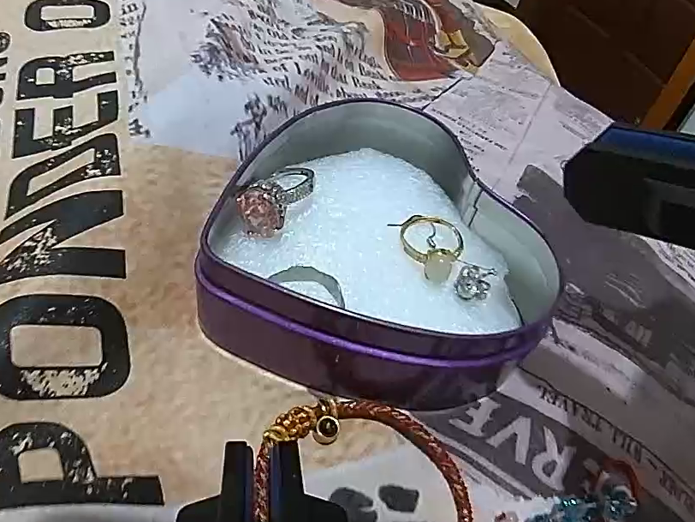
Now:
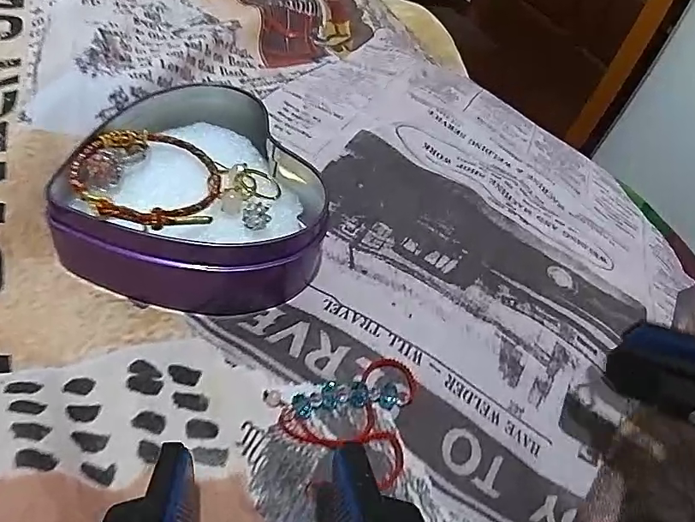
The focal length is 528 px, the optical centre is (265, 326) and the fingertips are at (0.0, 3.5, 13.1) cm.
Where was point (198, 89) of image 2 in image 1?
[359, 106]
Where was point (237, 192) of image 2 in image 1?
[446, 250]
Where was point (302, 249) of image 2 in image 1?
[536, 331]
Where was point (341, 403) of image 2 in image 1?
[577, 520]
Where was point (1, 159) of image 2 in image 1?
[114, 186]
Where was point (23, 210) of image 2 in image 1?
[150, 261]
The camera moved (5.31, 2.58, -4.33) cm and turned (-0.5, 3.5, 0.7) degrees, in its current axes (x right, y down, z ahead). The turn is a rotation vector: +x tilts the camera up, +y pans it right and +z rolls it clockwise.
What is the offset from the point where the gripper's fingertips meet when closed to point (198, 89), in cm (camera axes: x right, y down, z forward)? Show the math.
In image 1: (359, 106)
Lens distortion: too large to triangulate
Depth ≈ 21.3 cm
Right of the camera ≈ -3.0 cm
Down from the camera ≈ -10.3 cm
From the fingertips = (right, down, depth) - fingertips = (-3.0, -10.3, 21.3) - (0.0, 3.5, 13.1) = (-3.0, -13.8, 8.2) cm
Between the fingers? no
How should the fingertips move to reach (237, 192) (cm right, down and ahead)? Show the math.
In image 1: (446, 250)
Lens distortion: small
Corrected for the turn = (446, 250) rotated by (0.5, -3.5, -0.7) degrees = (410, 245)
Parallax in x = 410 - 237 = 173 px
Pixels from centre = 410 - 265 = 145 px
Depth = (focal length × move right - pixels from centre × move ahead) / parallax = (528 × 5.31 - 145 × (-4.33)) / 173 = (2803.68 - (-627.85)) / 173 = 3431.53 / 173 = 19.8 cm
Right of the camera = (x - centre x) × depth / focal length = (237 - 265) × 19.8 / 528 = -1.1 cm
Down from the camera = (y - centre y) × depth / focal length = (192 - 326) × 19.8 / 528 = -5.0 cm
From the fingertips = (right, down, depth) - fingertips = (-1.1, -5.0, 19.8) - (0.0, 3.5, 13.1) = (-1.1, -8.5, 6.7) cm
Between the fingers? no
